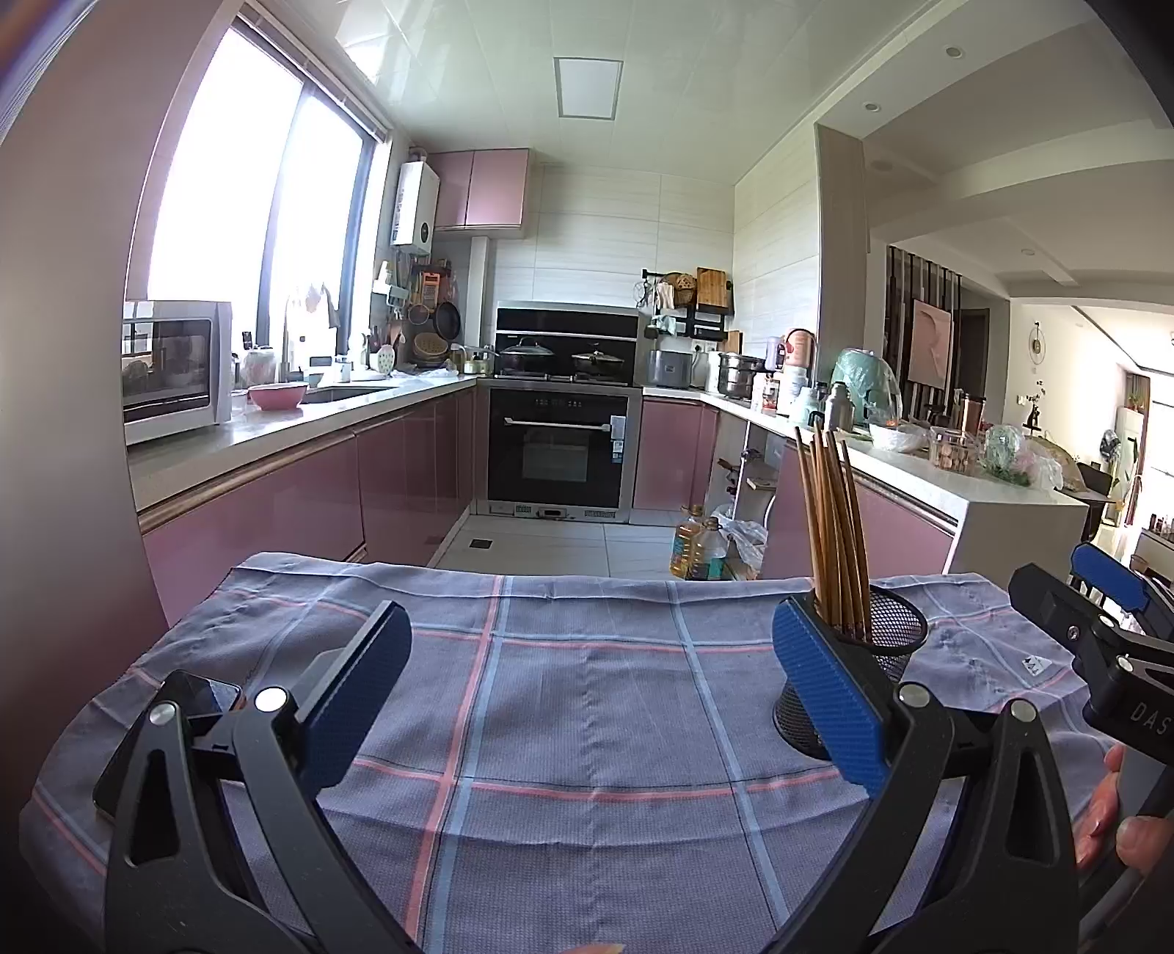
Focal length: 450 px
**teleop here, will the oven seen at (560, 455) fit between the pads at 54 centimetres open? Reply YES or NO.**
NO.

**Give me the depth of the oven seen at (560, 455). No need to be exact. Say it as you would aloud.**
Two hundred fifty-two centimetres.

